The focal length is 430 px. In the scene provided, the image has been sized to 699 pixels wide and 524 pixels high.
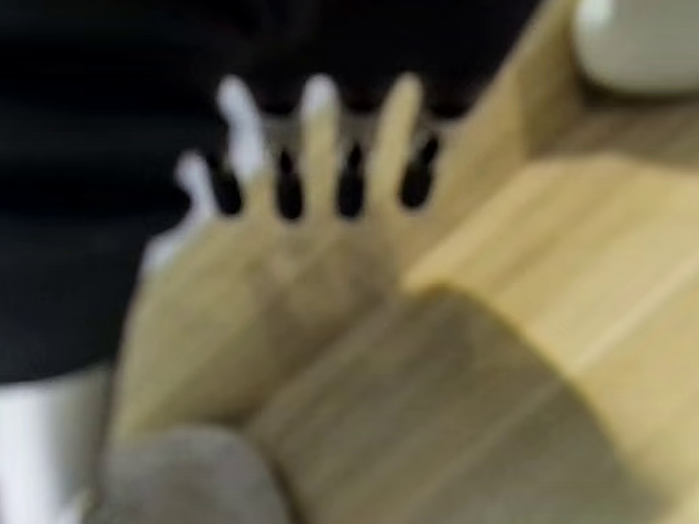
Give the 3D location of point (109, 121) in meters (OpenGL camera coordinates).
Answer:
(-0.040, 0.023, -0.071)

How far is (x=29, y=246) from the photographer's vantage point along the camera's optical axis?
75mm

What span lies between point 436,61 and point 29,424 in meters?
0.140

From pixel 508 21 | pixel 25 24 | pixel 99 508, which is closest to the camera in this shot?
pixel 25 24

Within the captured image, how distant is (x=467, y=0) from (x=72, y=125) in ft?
0.228

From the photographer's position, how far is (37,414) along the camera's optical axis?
0.378ft

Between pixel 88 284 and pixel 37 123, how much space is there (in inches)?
1.64

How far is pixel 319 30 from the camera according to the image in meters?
0.082

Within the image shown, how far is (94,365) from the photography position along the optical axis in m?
0.115

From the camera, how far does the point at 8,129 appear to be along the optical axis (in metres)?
0.064

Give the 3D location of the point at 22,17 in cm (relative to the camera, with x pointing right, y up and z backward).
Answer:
(-4.4, 3.3, -5.8)

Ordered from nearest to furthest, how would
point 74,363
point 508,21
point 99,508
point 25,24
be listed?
point 25,24, point 508,21, point 74,363, point 99,508

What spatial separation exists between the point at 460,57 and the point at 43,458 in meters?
0.156

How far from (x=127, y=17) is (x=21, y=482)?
140 millimetres

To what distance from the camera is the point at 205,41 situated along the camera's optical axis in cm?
7.3

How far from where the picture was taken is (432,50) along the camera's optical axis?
88 mm

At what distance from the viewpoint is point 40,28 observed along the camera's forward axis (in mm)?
60

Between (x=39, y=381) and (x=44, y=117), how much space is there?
0.074 m

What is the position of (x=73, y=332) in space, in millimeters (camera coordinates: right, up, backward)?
(-67, -17, -102)

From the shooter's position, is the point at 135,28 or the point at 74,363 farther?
the point at 74,363

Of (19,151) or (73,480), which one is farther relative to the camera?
(73,480)

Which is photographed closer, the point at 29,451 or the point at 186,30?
the point at 186,30

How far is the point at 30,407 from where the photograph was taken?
11.3cm
